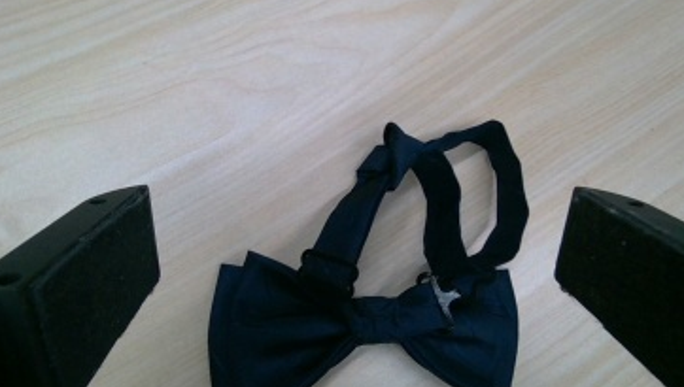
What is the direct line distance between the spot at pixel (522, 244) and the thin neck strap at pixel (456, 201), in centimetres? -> 3.9 cm.
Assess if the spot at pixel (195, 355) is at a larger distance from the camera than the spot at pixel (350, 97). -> No.
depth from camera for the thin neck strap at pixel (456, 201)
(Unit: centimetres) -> 16.8 cm.
